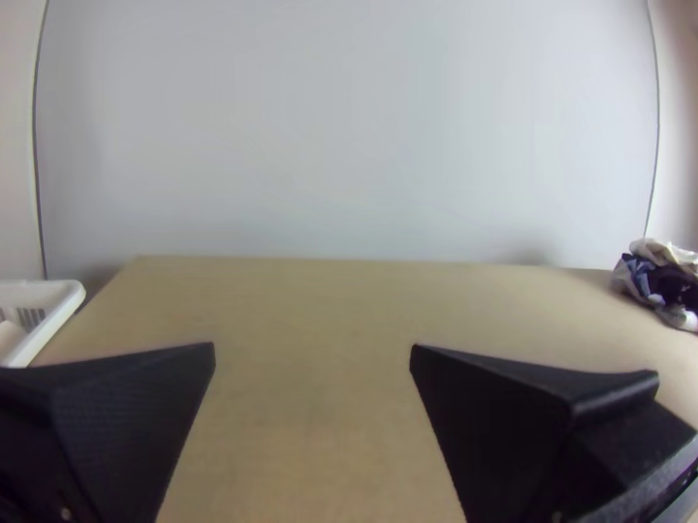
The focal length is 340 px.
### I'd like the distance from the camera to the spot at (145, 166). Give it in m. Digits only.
0.552

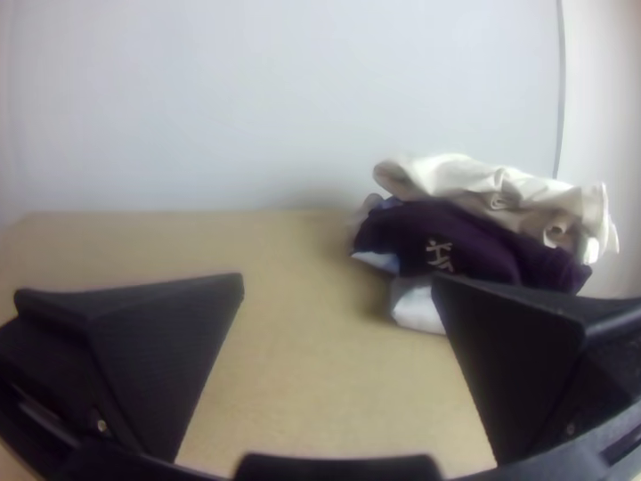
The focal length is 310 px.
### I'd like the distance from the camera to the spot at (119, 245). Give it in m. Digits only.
0.462

